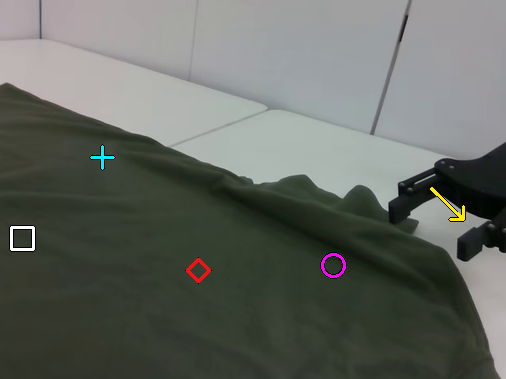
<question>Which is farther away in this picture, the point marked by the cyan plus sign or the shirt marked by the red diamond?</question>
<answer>The point marked by the cyan plus sign</answer>
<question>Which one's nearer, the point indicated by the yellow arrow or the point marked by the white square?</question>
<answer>The point marked by the white square</answer>
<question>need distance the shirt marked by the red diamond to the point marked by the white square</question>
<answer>14 cm</answer>
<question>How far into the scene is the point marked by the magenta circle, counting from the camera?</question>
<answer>41 cm</answer>
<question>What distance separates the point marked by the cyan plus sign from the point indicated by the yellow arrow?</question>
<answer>40 cm</answer>
